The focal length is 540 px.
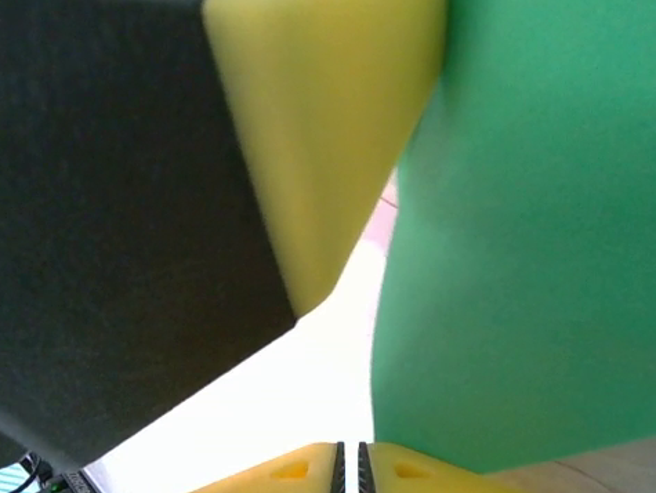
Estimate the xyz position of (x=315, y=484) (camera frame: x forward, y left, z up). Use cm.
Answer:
(7.2, 0.2, -3.2)

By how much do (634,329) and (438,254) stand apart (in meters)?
0.03

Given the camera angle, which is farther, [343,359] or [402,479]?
[343,359]

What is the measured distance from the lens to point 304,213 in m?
0.05

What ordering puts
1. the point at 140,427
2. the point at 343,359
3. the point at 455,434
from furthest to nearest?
the point at 343,359
the point at 455,434
the point at 140,427

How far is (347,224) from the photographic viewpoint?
0.181ft

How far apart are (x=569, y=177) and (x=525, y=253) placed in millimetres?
11

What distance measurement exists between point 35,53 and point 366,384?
83 millimetres

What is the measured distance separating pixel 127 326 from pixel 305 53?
28 mm

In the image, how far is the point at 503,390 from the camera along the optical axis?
0.241 feet

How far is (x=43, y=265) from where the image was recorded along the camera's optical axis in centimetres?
4.1

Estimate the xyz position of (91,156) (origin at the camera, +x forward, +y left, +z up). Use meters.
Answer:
(0.037, 0.016, 0.006)

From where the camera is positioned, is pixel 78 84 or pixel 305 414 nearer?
pixel 78 84

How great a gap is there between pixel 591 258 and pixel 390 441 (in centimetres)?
4.6

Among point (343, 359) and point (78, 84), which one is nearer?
point (78, 84)

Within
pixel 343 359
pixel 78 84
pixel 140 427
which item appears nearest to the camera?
pixel 78 84

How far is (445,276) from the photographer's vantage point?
0.07 meters

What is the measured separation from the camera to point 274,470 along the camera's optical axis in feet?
0.26

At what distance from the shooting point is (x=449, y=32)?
0.06 m

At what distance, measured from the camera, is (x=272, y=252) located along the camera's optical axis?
1.95 inches

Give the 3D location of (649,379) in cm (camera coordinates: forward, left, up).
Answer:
(6.0, -3.7, -1.5)

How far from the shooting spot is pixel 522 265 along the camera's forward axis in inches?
2.61
